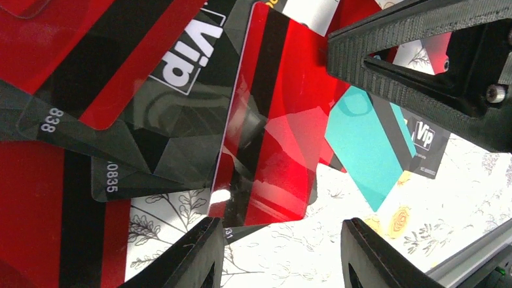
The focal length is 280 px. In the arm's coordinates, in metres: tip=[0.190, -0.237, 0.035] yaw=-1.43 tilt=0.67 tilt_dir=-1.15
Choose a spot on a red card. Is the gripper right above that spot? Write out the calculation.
Red card: pixel (81, 52)
Spot straight below the gripper: (244, 201)
Offset right in the image: about -0.046 m
Offset up in the image: about 0.060 m
Image right, in the arm's axes = (cos(yaw), sin(yaw)) = (cos(-1.43), sin(-1.43)) = (0.140, -0.990)
Image up, in the arm's axes = (-sin(yaw), cos(yaw)) = (0.990, 0.140)
Move = offset right * image right + offset up * image up = -0.046 * (0.140, -0.990) + 0.060 * (0.990, 0.140) = (0.053, 0.054) m
New position = tip + move = (0.190, -0.237) + (0.053, 0.054) = (0.243, -0.183) m
Length of the move = sqrt(0.053^2 + 0.054^2) = 0.076 m
Lined up (within 0.02 m)? 0.076 >= 0.02, so no
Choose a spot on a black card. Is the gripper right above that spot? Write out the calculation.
Black card: pixel (160, 142)
Spot straight below the gripper: (244, 201)
Offset right in the image: about -0.029 m
Offset up in the image: about 0.031 m
Image right, in the arm's axes = (cos(yaw), sin(yaw)) = (cos(-1.43), sin(-1.43)) = (0.140, -0.990)
Image up, in the arm's axes = (-sin(yaw), cos(yaw)) = (0.990, 0.140)
Move = offset right * image right + offset up * image up = -0.029 * (0.140, -0.990) + 0.031 * (0.990, 0.140) = (0.027, 0.033) m
New position = tip + move = (0.190, -0.237) + (0.027, 0.033) = (0.217, -0.204) m
Length of the move = sqrt(0.027^2 + 0.033^2) = 0.043 m
Lined up (within 0.02 m)? 0.043 >= 0.02, so no
